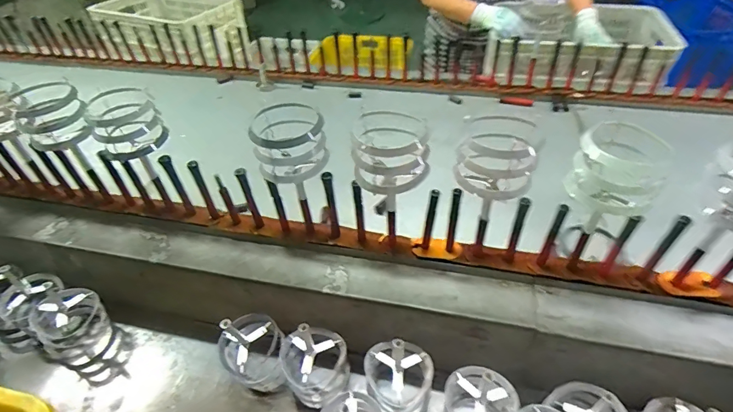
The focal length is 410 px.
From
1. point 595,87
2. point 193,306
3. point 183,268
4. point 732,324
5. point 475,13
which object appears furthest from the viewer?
point 475,13

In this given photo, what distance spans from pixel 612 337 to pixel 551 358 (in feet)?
0.329

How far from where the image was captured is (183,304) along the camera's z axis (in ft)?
3.016

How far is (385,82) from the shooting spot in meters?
1.303

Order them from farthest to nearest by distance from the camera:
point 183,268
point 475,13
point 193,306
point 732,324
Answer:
point 475,13 > point 193,306 > point 183,268 > point 732,324

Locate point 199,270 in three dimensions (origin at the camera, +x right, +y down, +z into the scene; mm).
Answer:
(-328, 127, 808)

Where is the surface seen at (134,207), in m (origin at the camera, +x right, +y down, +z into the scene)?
(-0.520, 0.004, 0.922)

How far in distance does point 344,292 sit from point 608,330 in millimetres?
435

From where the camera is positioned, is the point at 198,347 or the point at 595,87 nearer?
the point at 198,347

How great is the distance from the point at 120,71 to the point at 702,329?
1915 mm

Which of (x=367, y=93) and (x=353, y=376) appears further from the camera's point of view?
(x=367, y=93)

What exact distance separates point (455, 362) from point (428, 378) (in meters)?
0.063

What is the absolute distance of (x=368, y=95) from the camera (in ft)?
4.283

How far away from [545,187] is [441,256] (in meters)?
0.598

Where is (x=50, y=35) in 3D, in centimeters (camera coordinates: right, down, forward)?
(-144.6, -77.9, 188.0)

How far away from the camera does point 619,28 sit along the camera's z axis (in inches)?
57.14

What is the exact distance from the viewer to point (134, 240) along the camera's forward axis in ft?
2.861

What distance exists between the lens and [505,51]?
46.79 inches

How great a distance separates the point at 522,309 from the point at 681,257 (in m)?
0.259

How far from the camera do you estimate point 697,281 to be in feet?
2.204

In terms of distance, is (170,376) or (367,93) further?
(367,93)

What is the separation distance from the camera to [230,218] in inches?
33.61

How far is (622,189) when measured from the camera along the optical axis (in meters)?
0.565
